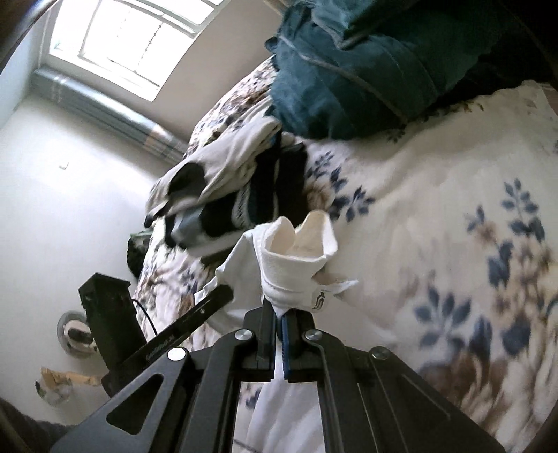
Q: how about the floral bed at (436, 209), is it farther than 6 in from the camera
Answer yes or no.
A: Yes.
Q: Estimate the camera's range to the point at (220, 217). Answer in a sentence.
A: The distance from the camera to the point at (220, 217) is 13.7 in.
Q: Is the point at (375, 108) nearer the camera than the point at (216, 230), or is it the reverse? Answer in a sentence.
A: When the point at (375, 108) and the point at (216, 230) are compared by distance to the camera, the closer is the point at (375, 108).
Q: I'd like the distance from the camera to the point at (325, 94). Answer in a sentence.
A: Measured from the camera, the point at (325, 94) is 11.2 in away.
